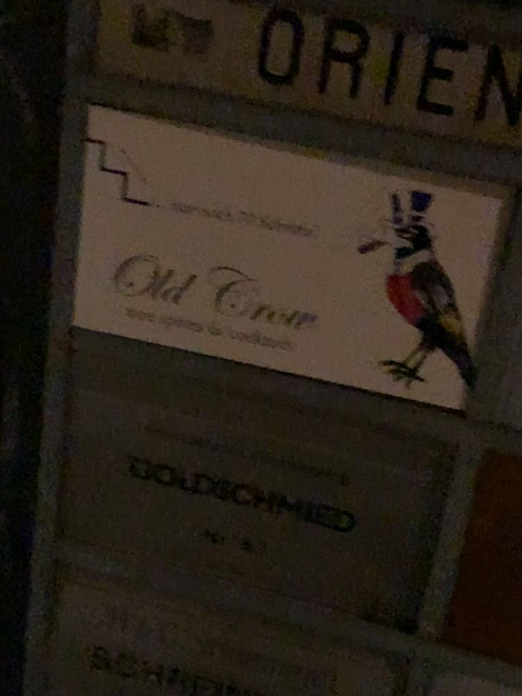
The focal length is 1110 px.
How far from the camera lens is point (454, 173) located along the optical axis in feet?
2.58

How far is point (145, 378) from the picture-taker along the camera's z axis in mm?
909

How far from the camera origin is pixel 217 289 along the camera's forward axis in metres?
0.86

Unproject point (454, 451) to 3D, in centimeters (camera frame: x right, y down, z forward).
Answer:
(15, 8, 86)

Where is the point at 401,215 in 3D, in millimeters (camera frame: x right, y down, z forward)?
(103, -96, 809)

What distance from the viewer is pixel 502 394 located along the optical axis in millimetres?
828

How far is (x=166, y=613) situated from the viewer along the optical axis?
3.25 feet

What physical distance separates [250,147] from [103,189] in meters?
0.12

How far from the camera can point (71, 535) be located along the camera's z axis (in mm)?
997

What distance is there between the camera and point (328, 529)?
3.03 feet

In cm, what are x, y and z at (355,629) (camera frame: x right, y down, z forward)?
(8, 24, 94)

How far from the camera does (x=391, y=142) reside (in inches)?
31.1

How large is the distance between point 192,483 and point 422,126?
0.36 meters

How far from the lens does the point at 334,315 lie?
848 millimetres
